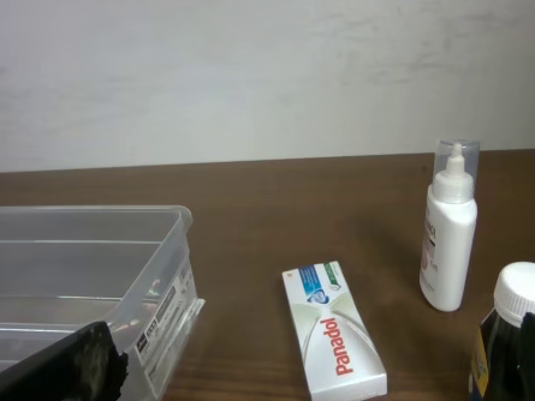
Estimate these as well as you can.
**If you use the white bottle as a reference, is the box at x=345, y=371 on the left or the right in the photo?**
left

**Should the gripper move down or up in the image to line up with the box at x=345, y=371?**
down

**which way does the white bottle need to move to get to the container at x=33, y=271? left or right?**
left

